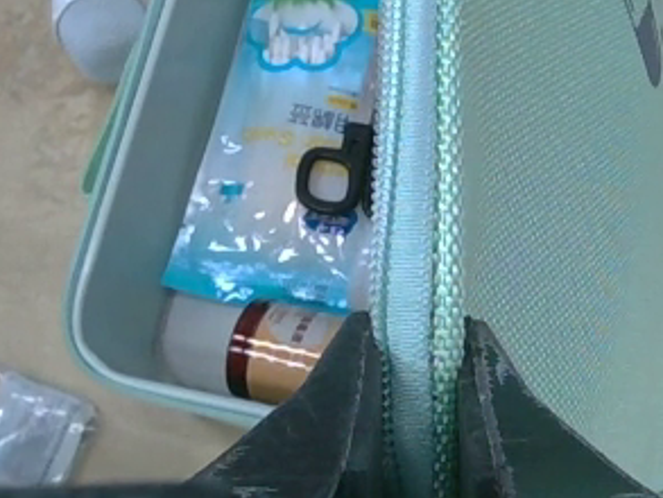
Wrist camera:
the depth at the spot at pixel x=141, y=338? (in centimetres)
Its depth is about 40 cm.
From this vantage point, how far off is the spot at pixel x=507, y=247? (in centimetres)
Its depth is about 14 cm.
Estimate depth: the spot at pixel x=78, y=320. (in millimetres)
The spot at pixel x=78, y=320 sits about 358 mm away.
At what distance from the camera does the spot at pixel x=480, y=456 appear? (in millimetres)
Estimated at 87 mm.
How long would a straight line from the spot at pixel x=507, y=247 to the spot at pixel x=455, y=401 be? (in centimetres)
Best guess: 4 cm.
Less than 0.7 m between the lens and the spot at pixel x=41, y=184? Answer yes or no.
Yes.
